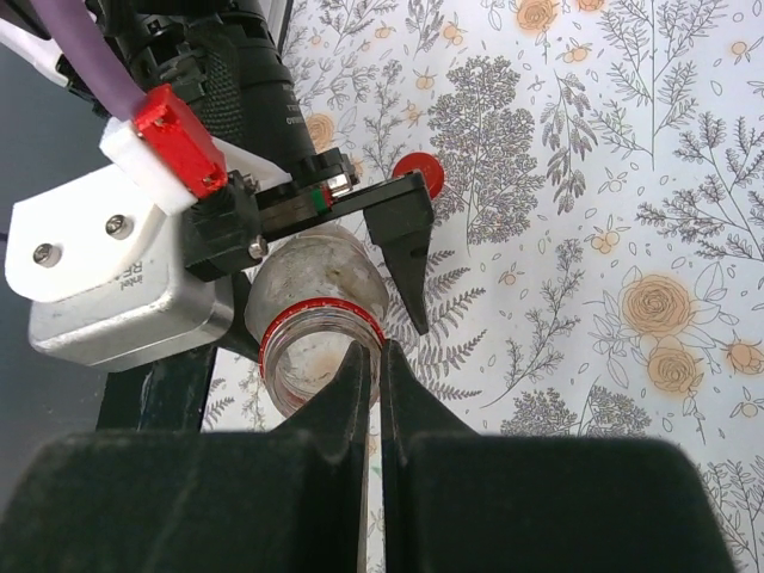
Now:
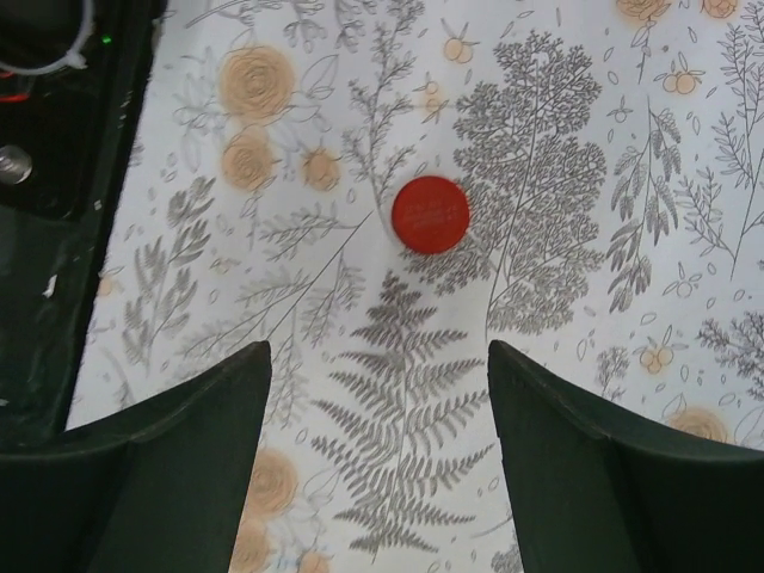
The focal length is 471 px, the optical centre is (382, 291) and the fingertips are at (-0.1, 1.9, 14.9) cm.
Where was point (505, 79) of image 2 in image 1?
[456, 89]
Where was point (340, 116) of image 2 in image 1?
[360, 138]
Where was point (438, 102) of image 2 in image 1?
[416, 113]
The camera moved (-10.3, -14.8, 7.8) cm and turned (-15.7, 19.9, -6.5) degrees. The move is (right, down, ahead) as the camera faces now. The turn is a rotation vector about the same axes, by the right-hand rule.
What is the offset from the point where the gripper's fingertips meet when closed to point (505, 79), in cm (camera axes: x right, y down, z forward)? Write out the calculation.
Match in image 1: (456, 89)
Lens distortion: small
Corrected for the turn = (456, 89) rotated by (15.7, -19.9, 6.5) degrees = (323, -87)
Disparity in x = 323 - 505 = -182 px
Pixels from centre = 323 - 382 = -59 px
Depth = (focal length · move right - pixels from centre · move ahead) / disparity = (471 · (-10.3) - (-59) · 7.8) / (-182) = (-4851.3 - (-460.2)) / (-182) = -4391.1 / (-182) = 24.1 cm
Right of the camera ≈ 6.4 cm
Down from the camera ≈ -11.0 cm
From the fingertips = (right, down, depth) - fingertips = (6.4, -11.0, 24.1) - (-0.1, 1.9, 14.9) = (6.5, -12.9, 9.2) cm
Is that point where the fingertips would close? no
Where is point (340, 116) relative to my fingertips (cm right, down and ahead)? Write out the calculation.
Match in image 1: (360, 138)
Lens distortion: small
Corrected for the turn = (360, 138) rotated by (15.7, -19.9, 6.5) degrees = (200, -57)
Disparity in y = -57 - 116 = -173 px
Pixels from centre = -57 - 291 = -348 px
Depth = (focal length · move down - pixels from centre · move ahead) / disparity = (471 · (-14.8) - (-348) · 7.8) / (-173) = (-6970.8 - (-2714.4)) / (-173) = -4256.4 / (-173) = 24.6 cm
Right of the camera = (x - centre x) · depth / focal length = (340 - 382) · 24.6 / 471 = -2.2 cm
Down from the camera = (y - centre y) · depth / focal length = (116 - 291) · 24.6 / 471 = -9.1 cm
From the fingertips = (right, down, depth) - fingertips = (-2.2, -9.1, 24.6) - (-0.1, 1.9, 14.9) = (-2.1, -11.0, 9.7) cm
Is that point where the fingertips would close? no
